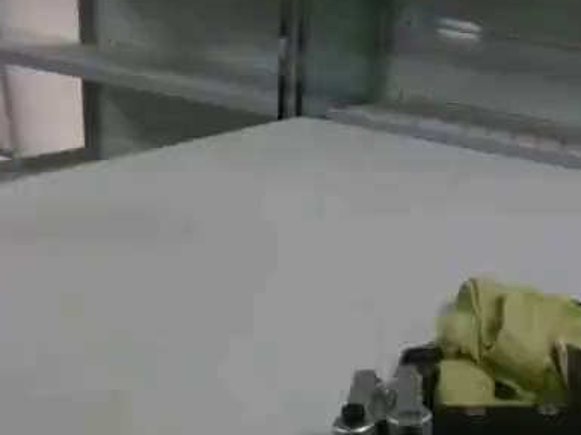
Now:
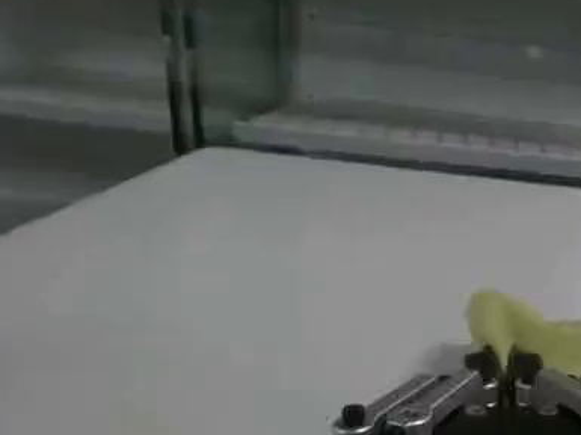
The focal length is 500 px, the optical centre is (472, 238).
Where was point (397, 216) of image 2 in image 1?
[449, 181]
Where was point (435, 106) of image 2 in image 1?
[515, 111]
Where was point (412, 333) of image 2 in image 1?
[435, 256]
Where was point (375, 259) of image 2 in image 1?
[419, 206]
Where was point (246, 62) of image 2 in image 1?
[346, 58]
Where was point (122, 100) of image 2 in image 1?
[240, 86]
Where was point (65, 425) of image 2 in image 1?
[156, 268]
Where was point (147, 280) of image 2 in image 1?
[231, 196]
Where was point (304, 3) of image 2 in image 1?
[403, 9]
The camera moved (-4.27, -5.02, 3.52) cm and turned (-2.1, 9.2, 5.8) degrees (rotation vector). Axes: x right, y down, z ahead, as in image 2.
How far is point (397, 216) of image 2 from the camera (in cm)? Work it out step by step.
Match in image 1: (449, 181)
Lens distortion: small
Corrected for the turn = (449, 181) rotated by (2.1, -9.2, -5.8) degrees = (360, 168)
Disparity in y = 168 - 216 = -48 px
Pixels from centre = 168 - 238 = -70 px
Depth = (focal length * move down - pixels from centre * move ahead) / disparity = (500 * (-5.02) - (-70) * 3.52) / (-48) = (-2510 - (-246.4)) / (-48) = -2263.6 / (-48) = 47.2 cm
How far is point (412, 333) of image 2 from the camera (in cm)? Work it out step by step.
Match in image 1: (435, 256)
Lens distortion: small
Corrected for the turn = (435, 256) rotated by (2.1, -9.2, -5.8) degrees = (354, 246)
Disparity in y = 246 - 333 = -87 px
Pixels from centre = 246 - 238 = 8 px
Depth = (focal length * move down - pixels from centre * move ahead) / disparity = (500 * (-5.02) - 8 * 3.52) / (-87) = (-2510 - 28.16) / (-87) = -2538.16 / (-87) = 29.2 cm
